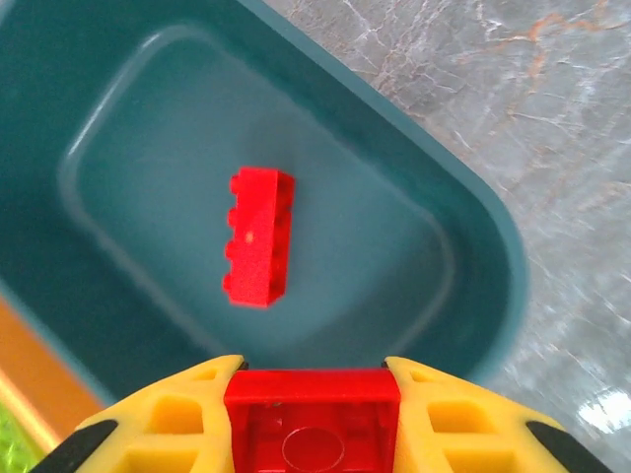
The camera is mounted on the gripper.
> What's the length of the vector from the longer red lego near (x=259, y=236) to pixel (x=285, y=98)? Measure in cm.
7.8 centimetres.
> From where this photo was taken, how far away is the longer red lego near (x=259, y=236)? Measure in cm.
17.7 centimetres.
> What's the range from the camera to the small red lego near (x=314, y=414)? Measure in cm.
6.8 centimetres.
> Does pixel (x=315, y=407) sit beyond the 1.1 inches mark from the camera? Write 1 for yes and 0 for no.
1
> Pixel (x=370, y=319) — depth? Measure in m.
0.199 metres.
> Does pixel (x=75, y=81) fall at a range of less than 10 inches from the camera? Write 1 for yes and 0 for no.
1
